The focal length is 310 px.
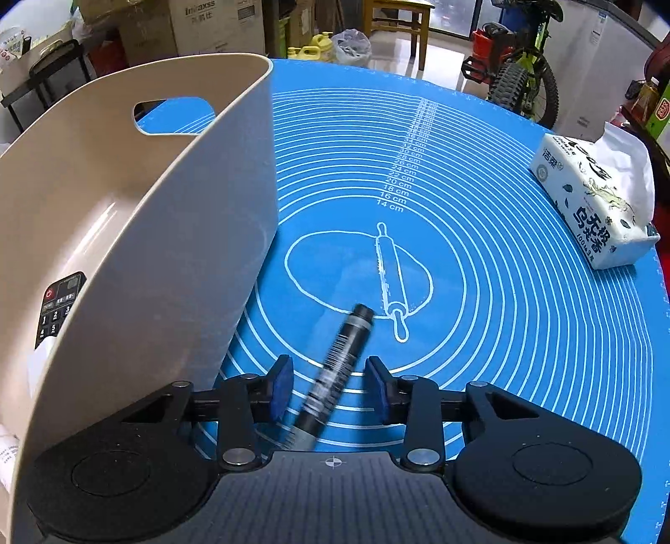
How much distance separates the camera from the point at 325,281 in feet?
0.64

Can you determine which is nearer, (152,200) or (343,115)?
(152,200)

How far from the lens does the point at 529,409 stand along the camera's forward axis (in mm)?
69

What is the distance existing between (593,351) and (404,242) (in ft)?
0.55

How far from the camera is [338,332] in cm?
17.9

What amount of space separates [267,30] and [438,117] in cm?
94.3

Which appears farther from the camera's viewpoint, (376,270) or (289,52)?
(289,52)

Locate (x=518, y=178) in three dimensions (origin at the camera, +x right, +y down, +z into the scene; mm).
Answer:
(183, -114, 256)

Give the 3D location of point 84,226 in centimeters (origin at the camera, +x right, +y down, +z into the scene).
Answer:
(-21.0, -5.7, 19.7)

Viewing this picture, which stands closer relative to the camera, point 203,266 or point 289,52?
point 203,266

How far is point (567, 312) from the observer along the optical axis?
18.6 centimetres

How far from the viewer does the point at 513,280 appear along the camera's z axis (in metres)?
0.20

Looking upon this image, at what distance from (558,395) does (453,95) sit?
38.2 centimetres

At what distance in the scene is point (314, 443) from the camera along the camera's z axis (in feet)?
0.48

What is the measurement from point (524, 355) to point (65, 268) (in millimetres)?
346

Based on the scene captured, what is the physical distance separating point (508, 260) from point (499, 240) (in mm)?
19

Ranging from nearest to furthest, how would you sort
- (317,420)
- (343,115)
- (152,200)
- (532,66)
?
(152,200), (317,420), (343,115), (532,66)

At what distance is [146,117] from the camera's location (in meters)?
0.31

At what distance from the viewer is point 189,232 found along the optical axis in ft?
0.30

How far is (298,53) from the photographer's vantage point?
1023mm

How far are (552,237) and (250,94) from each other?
0.837 feet

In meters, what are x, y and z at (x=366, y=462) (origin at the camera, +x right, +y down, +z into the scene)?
(0.007, 0.034, 0.057)

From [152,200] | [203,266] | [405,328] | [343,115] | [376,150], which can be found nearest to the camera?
[152,200]
